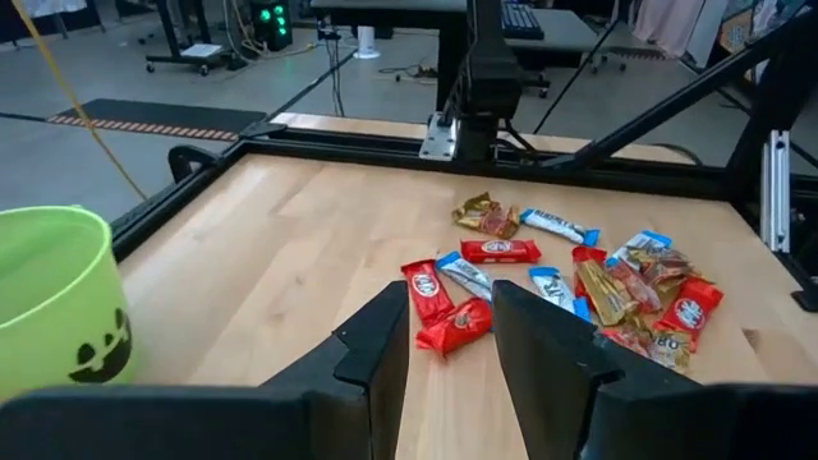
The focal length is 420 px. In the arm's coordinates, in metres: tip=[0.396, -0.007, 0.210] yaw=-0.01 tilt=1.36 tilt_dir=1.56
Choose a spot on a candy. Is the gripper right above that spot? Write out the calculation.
Candy: pixel (481, 251)
Spot straight below the gripper: below the image
Gap right in the image ≈ 0.070 m
Gap up in the image ≈ 0.296 m
Image right, in the arm's axes = (cos(yaw), sin(yaw)) = (cos(-0.01), sin(-0.01)) = (1.000, -0.010)
Image up, in the arm's axes = (-sin(yaw), cos(yaw)) = (0.010, 1.000)
Move = gap right * image right + gap up * image up = 0.070 * (1.000, -0.010) + 0.296 * (0.010, 1.000) = (0.073, 0.295) m
New position = tip + move = (0.396, -0.007) + (0.073, 0.295) = (0.469, 0.288) m
Distance to move = sqrt(0.073^2 + 0.295^2) = 0.304 m
Lined up (within 0.02 m)? 0.304 >= 0.02, so no
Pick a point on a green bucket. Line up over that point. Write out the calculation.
Green bucket: pixel (67, 339)
Spot straight below the gripper: below the image
Gap right in the image ≈ -0.226 m
Gap up in the image ≈ 0.101 m
Image right, in the arm's axes = (cos(yaw), sin(yaw)) = (cos(-0.01), sin(-0.01)) = (1.000, -0.010)
Image up, in the arm's axes = (-sin(yaw), cos(yaw)) = (0.010, 1.000)
Move = gap right * image right + gap up * image up = -0.226 * (1.000, -0.010) + 0.101 * (0.010, 1.000) = (-0.225, 0.103) m
New position = tip + move = (0.396, -0.007) + (-0.225, 0.103) = (0.171, 0.096) m
Distance to move = sqrt((-0.225)^2 + 0.103^2) = 0.247 m
Lined up to begin with (within 0.02 m)? 0.247 >= 0.02, so no
